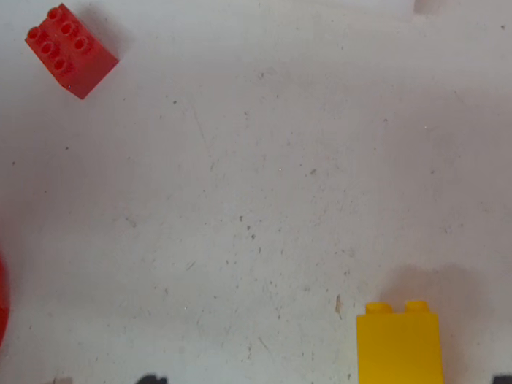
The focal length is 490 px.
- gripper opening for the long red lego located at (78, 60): 3.2 cm
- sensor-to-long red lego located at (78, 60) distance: 29.4 cm
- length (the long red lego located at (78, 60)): 5.1 cm
